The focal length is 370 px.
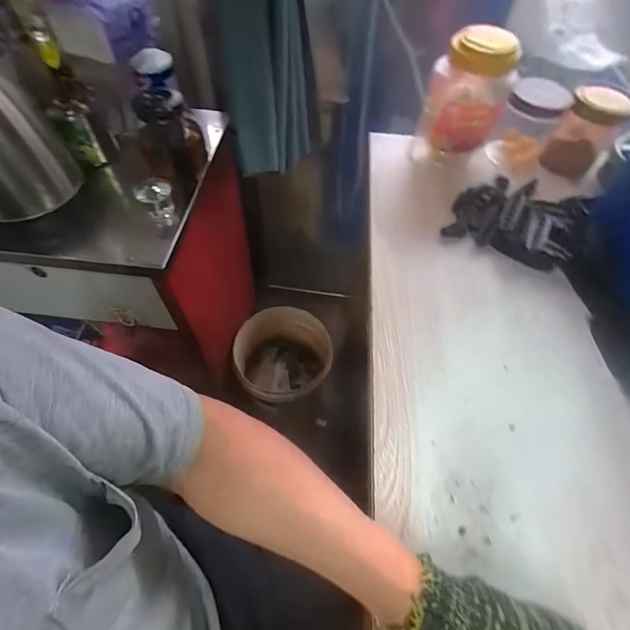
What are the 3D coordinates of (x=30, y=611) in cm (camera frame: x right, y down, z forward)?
(-13.9, 14.5, 18.2)

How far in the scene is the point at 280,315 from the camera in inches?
41.55

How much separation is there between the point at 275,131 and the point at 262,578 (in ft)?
3.33

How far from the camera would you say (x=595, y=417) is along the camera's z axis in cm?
37.8

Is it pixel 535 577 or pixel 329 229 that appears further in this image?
pixel 329 229

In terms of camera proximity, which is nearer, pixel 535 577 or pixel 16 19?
pixel 535 577

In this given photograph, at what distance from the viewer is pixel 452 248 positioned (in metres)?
0.51

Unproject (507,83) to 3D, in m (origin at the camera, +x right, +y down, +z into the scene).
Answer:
(0.257, -0.309, 0.497)

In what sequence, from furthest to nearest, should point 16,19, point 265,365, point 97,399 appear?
point 265,365
point 16,19
point 97,399

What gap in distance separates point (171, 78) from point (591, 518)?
2.483ft

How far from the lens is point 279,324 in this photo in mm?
1080

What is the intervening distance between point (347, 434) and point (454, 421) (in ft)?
2.54

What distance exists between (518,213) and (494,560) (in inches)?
16.21

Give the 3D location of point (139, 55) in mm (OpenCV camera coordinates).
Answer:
(-267, -394, 565)

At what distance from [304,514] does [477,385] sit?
22.9 centimetres

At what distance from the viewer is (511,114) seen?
542mm

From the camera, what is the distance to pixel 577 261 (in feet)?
1.50

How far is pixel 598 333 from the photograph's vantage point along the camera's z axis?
438 millimetres

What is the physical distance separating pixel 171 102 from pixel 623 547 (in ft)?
2.45

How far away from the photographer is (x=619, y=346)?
41.8 cm

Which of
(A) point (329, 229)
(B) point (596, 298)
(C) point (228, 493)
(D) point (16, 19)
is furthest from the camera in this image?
(A) point (329, 229)

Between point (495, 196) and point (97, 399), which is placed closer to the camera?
point (97, 399)

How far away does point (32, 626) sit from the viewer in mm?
182
